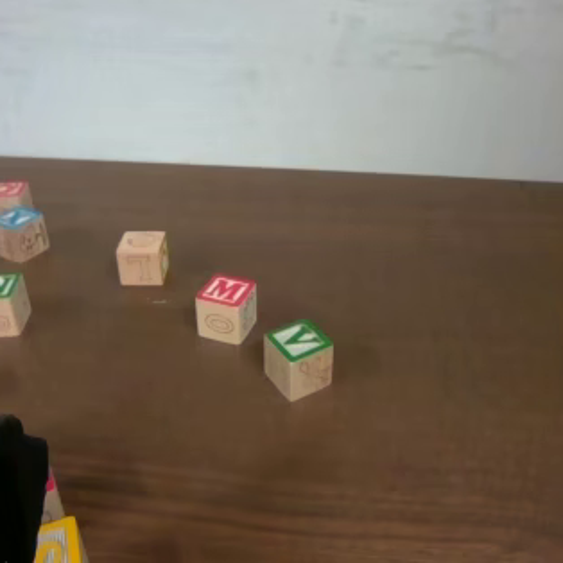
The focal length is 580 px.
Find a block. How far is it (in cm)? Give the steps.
Position in the image: (296, 345)
Edge pixels: (286, 327), (313, 391)
Apparent size = √((313 − 286)² + (391 − 327)²) = 69 px
Actual size ≈ 4.0 cm
Depth = focal length × actual size ÷ apparent size = 580 × 4.0 ÷ 69 = 33.6 cm
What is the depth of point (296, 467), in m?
0.298
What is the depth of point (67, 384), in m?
0.343
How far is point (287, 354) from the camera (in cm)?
32.7
